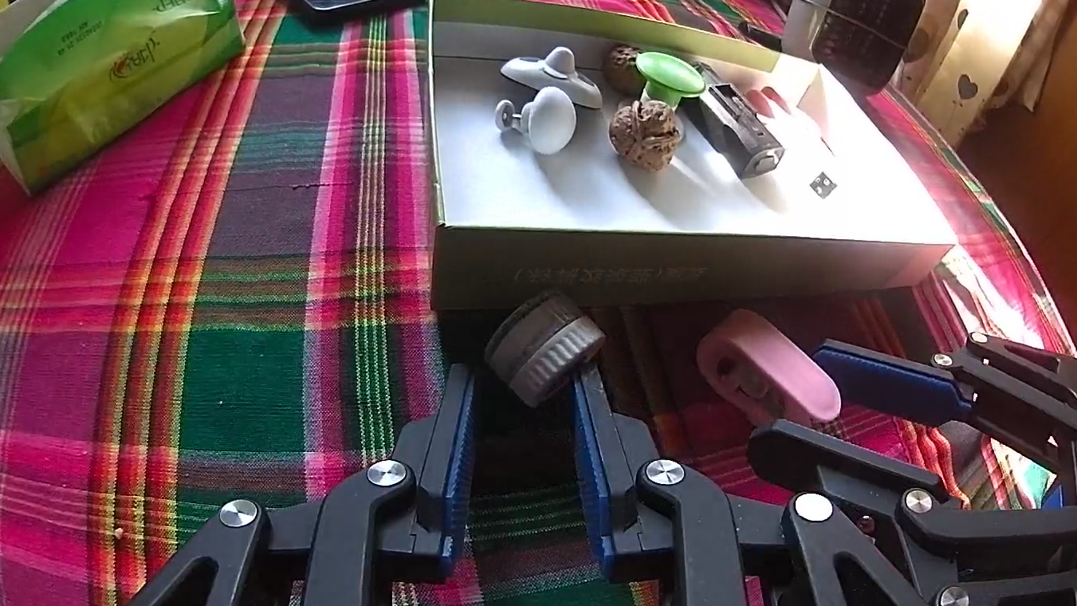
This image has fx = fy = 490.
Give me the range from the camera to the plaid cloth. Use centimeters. 11.8 cm.
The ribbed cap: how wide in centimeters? 2.6 cm.
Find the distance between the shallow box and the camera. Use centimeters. 13.7 cm.
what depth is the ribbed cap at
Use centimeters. 11.6 cm.
